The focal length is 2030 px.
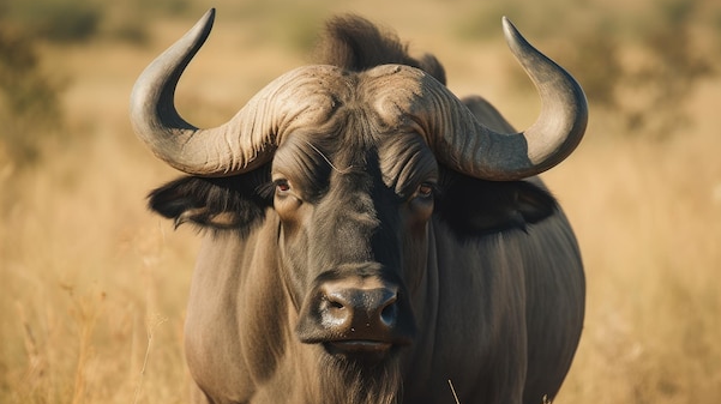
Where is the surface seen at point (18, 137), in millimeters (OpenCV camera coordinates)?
(-4996, -947, 29606)

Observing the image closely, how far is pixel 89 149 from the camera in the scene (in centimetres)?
3070

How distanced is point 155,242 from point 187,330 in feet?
2.58

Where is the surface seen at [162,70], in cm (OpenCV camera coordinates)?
(-91, -61, 930)

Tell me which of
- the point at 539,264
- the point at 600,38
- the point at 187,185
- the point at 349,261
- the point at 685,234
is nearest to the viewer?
the point at 349,261

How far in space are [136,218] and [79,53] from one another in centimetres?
5502

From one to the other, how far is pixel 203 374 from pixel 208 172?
144 cm

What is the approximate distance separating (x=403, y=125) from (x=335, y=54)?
1.21 metres

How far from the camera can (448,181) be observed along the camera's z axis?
381 inches

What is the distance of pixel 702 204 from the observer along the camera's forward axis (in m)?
24.2

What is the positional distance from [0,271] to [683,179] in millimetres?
11807

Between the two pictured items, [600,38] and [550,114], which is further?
[600,38]

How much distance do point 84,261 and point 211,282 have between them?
738 cm

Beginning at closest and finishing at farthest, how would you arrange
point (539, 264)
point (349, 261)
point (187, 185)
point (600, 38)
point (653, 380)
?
point (349, 261) → point (187, 185) → point (539, 264) → point (653, 380) → point (600, 38)

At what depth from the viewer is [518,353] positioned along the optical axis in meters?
10.3

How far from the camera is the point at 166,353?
574 inches

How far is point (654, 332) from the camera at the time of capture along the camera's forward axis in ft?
57.4

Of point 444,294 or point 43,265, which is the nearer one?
point 444,294

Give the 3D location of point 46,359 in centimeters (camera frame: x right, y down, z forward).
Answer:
(-184, 92, 1188)

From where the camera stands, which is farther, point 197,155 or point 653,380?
point 653,380

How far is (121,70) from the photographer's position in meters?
66.8

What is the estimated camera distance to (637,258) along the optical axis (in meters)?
20.3

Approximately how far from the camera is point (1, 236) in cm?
1820
